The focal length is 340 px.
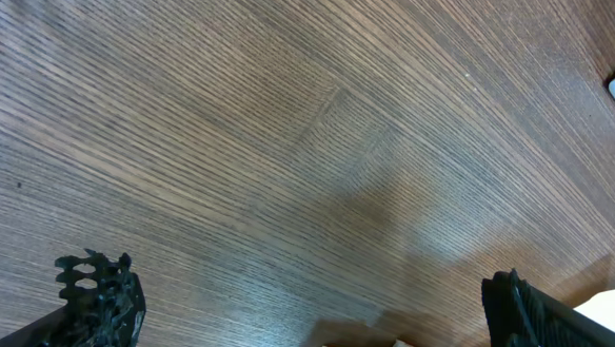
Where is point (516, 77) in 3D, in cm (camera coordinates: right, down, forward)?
(12.4, -5.7, 19.8)

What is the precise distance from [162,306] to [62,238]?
62 millimetres

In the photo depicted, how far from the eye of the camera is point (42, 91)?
0.457 feet

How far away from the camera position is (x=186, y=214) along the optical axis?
175 mm

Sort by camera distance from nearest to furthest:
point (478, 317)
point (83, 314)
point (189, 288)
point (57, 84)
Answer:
point (83, 314), point (57, 84), point (189, 288), point (478, 317)

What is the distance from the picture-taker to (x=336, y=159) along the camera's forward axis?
0.612ft

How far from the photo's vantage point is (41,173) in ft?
0.493

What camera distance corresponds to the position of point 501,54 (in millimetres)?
189

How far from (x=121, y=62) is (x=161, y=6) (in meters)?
0.028

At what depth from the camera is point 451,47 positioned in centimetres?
18.0

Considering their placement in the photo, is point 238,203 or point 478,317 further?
point 478,317

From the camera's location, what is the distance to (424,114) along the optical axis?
0.625 feet

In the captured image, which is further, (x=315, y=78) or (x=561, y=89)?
(x=561, y=89)

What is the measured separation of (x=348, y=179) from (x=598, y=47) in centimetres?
18.0

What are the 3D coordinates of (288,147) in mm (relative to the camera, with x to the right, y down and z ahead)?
(-10, -14, 176)

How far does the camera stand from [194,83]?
15.3 cm

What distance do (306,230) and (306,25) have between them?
109mm

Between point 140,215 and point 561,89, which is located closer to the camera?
point 140,215

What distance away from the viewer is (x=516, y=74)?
19.7 cm

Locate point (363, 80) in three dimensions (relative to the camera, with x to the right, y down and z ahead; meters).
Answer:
(0.029, -0.047, 0.174)

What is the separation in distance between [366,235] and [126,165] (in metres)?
0.138

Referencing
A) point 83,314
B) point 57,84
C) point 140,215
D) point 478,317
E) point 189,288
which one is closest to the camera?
point 83,314

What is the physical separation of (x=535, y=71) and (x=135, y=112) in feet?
0.727
